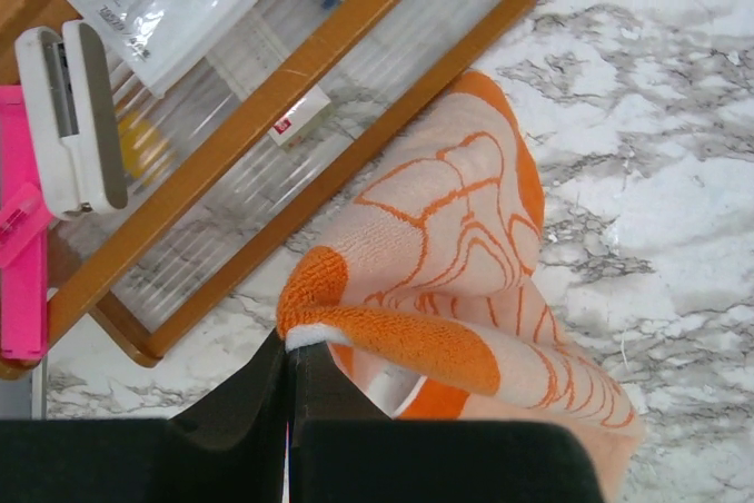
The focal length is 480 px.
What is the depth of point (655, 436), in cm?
42.6
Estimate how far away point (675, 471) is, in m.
0.428
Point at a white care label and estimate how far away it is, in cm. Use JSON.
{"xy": [249, 52], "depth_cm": 37.5}
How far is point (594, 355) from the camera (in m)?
0.423
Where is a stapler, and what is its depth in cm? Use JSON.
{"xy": [62, 61], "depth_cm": 26.1}
